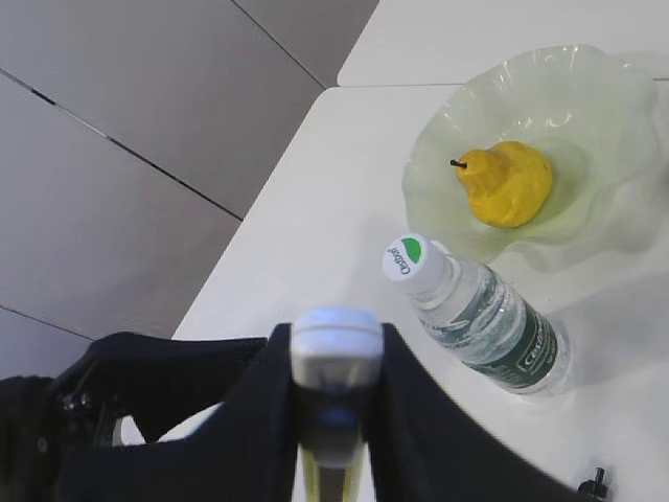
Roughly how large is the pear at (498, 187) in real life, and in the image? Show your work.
True size ≈ 7.1 cm
Opposite edges: (467, 196), (552, 173)
Size in pixels = √((552 - 467)² + (196 - 173)²) = 88 px
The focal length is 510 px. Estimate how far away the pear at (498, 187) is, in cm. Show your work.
Depth = focal length · true size / size in pixels = 510 · 7.1 / 88 = 41.1 cm
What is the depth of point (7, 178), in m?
0.976
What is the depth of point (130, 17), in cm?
104.9
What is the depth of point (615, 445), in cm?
33.5
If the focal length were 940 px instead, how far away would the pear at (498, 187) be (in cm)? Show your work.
Depth = focal length · true size / size in pixels = 940 · 7.1 / 88 = 75.8 cm
